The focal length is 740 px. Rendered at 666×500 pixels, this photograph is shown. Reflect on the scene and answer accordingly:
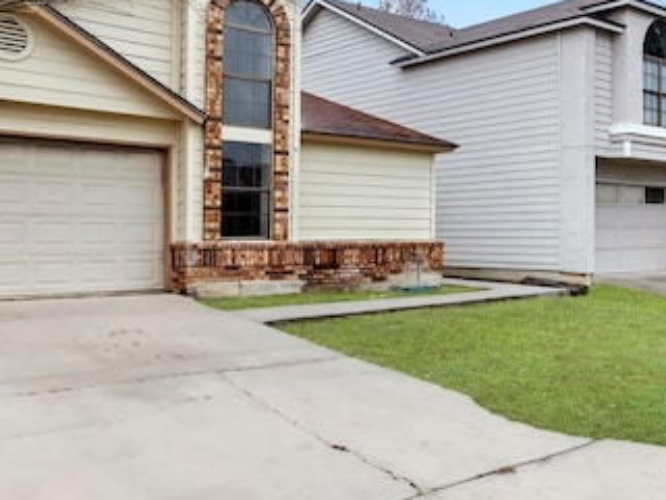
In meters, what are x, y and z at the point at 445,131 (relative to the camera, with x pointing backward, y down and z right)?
(-16.79, -2.76, 2.60)

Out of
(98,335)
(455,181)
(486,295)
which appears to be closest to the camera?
(98,335)

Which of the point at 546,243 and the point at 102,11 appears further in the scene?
the point at 546,243

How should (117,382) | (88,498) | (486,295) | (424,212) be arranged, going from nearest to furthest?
1. (88,498)
2. (117,382)
3. (486,295)
4. (424,212)

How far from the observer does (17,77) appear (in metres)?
9.48

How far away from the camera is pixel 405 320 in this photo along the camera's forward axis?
379 inches

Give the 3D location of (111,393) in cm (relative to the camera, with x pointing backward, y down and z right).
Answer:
(-600, 111, -174)

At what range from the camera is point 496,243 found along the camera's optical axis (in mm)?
15841

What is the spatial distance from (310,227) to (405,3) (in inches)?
1132

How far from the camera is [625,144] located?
14416 millimetres

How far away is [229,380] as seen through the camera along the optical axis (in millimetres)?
6479

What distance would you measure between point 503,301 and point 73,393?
7.44 metres

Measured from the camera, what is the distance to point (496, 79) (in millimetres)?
15653

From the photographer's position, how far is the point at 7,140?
987cm

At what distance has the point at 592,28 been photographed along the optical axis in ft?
45.6

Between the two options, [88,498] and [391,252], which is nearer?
[88,498]

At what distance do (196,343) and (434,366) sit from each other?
2484mm

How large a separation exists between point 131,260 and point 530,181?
829 centimetres

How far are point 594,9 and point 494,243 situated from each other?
17.2ft

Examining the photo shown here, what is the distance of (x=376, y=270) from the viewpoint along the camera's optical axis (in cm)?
1303

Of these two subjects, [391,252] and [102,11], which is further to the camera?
[391,252]

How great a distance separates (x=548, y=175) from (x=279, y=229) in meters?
6.08

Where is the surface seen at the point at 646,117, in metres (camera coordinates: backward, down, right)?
(-15.06, -2.80, 6.61)
